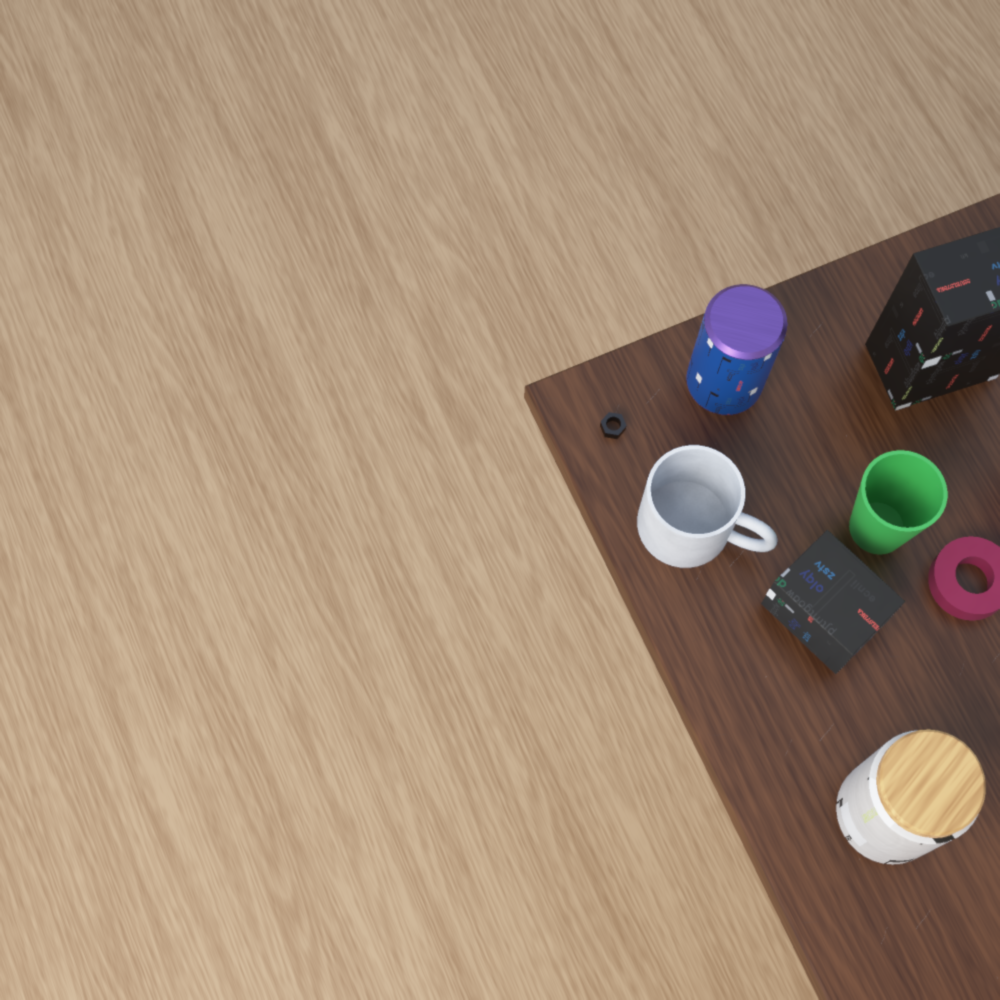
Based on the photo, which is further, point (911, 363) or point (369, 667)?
point (369, 667)

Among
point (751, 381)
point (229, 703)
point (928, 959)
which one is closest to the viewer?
point (928, 959)

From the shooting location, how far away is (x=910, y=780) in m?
1.167

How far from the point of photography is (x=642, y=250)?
2.469m

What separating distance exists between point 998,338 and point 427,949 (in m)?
1.176

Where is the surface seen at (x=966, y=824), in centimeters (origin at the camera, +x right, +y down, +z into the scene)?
(32.8, 22.8, 115.8)

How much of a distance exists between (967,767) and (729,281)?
4.537 feet

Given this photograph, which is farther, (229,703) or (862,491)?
(229,703)

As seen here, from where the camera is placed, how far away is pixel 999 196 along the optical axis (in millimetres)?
1485

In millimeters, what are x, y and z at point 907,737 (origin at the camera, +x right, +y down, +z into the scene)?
(291, 170, 1178)

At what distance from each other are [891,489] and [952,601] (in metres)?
0.103

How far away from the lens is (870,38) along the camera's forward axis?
8.540ft

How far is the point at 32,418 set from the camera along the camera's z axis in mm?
2361

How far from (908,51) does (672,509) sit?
1.500m

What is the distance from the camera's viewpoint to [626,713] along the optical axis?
2.232m

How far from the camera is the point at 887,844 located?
1214 millimetres

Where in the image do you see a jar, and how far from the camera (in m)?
[911, 796], 1.163 m

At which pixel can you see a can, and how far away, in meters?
(736, 348), 1.296 meters

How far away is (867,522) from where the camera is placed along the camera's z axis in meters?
1.308
